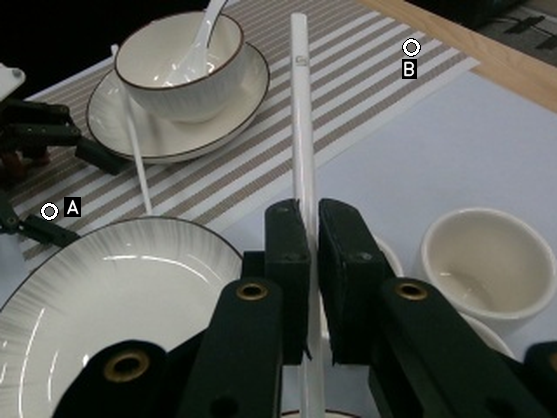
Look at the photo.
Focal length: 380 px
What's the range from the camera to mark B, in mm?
approx. 402 millimetres
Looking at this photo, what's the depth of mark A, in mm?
approx. 337 millimetres
